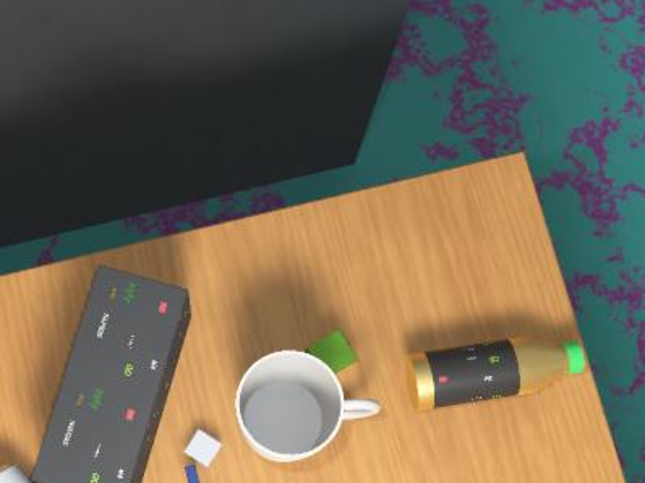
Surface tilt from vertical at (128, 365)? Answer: 90 deg.
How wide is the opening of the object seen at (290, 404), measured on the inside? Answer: 8.8 cm.
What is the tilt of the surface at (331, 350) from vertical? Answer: 90 deg.
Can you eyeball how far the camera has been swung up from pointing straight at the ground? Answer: 16 deg.
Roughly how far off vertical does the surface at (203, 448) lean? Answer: 90 deg.
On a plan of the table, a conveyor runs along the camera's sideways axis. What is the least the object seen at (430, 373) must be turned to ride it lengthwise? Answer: 10 deg.
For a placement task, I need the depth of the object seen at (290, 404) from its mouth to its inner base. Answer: 12.0 cm.
